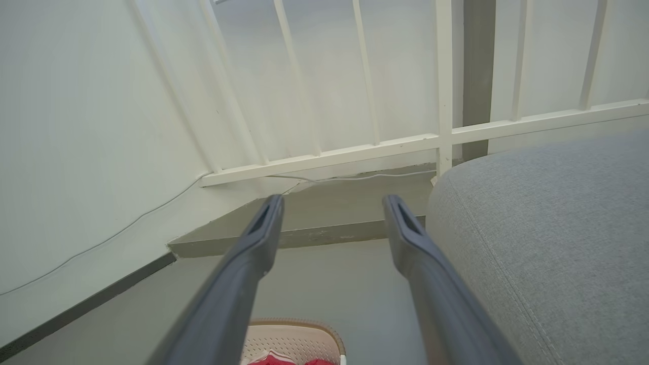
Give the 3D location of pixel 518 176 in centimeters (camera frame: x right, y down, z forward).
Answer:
(26.8, -0.7, 33.6)

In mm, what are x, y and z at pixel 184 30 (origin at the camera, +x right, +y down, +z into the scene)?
(-441, -479, 765)

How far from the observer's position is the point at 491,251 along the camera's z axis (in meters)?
0.274

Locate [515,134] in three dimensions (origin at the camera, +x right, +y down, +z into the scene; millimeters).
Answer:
(537, -134, 683)

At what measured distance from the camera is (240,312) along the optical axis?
0.067 meters

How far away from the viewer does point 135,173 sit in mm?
779

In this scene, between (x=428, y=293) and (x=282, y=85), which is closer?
(x=428, y=293)

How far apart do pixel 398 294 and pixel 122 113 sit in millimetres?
924

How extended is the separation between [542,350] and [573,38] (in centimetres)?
82.4

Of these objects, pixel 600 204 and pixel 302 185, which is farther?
pixel 302 185

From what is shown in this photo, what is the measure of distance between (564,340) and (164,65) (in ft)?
3.273

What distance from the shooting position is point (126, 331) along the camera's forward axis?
0.682m

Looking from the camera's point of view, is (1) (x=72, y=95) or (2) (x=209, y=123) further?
(2) (x=209, y=123)

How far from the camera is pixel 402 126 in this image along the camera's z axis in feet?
3.193

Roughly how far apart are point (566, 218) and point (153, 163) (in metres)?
0.988

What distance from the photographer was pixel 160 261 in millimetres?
891

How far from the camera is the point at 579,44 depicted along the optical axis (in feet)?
2.042

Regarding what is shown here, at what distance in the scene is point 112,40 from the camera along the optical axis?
2.207 feet

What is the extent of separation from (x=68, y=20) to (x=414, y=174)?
1.126 m

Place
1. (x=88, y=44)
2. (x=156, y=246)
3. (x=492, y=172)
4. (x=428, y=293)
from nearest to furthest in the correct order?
(x=428, y=293)
(x=492, y=172)
(x=88, y=44)
(x=156, y=246)

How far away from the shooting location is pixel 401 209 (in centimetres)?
9.5

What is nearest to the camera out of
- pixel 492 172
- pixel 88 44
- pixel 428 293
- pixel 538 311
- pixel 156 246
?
pixel 428 293

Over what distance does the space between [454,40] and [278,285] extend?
0.961 metres
